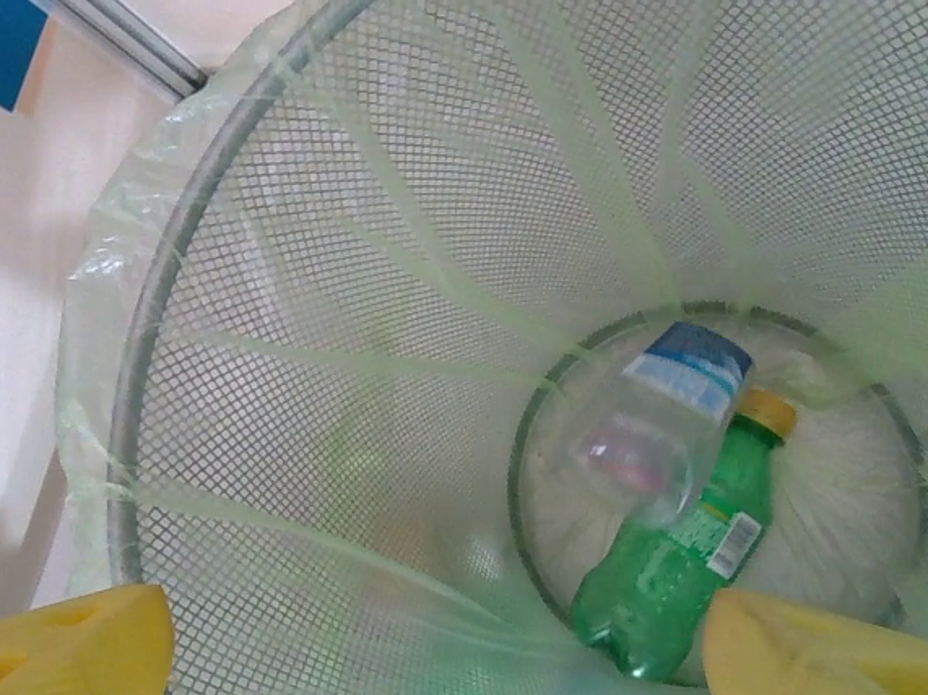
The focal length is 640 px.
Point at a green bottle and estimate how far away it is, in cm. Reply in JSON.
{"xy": [676, 569], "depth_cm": 31.4}
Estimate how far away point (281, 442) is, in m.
0.228
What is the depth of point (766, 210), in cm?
25.0
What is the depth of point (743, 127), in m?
0.212
